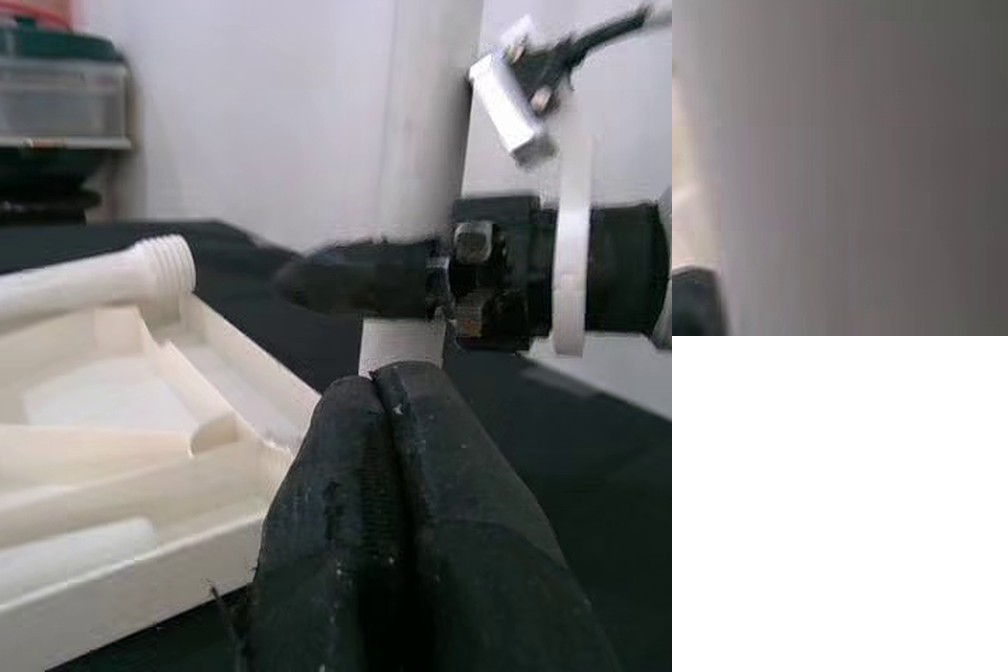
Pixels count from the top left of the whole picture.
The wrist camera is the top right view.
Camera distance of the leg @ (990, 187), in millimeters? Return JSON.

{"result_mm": 50}

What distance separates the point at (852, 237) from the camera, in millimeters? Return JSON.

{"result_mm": 56}

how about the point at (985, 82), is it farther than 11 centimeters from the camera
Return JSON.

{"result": false}

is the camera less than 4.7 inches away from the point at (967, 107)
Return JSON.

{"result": true}

